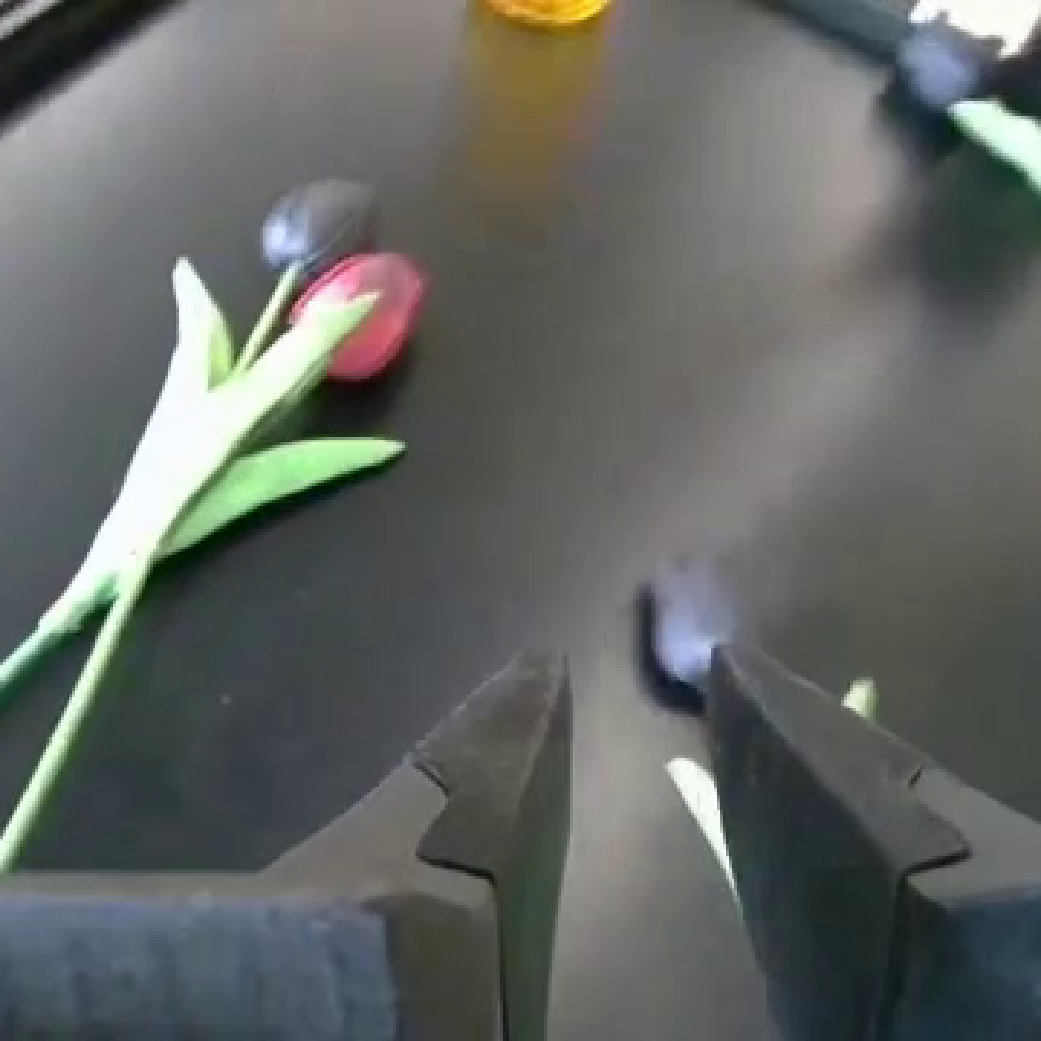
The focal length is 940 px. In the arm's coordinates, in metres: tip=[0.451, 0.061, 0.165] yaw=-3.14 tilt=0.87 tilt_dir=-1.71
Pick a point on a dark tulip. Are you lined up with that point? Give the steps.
Dark tulip: at (322, 218)
Going straight down, the gripper lands at: (503, 901)
Error right in the image ~ -0.072 m
Error up in the image ~ 0.208 m
Image right, in the arm's axes = (cos(yaw), sin(yaw)) = (cos(-3.14), sin(-3.14)) = (-1.000, -0.002)
Image up, in the arm's axes = (-sin(yaw), cos(yaw)) = (0.002, -1.000)
Move = error right * image right + error up * image up = -0.072 * (-1.000, -0.002) + 0.208 * (0.002, -1.000) = (0.072, -0.208) m
Goal = tip + move = (0.451, 0.061) + (0.072, -0.208) = (0.523, -0.147) m
Distance to move = sqrt(0.072**2 + (-0.208)**2) = 0.220 m
Lined up (within 0.02 m)? 0.220 >= 0.02, so no
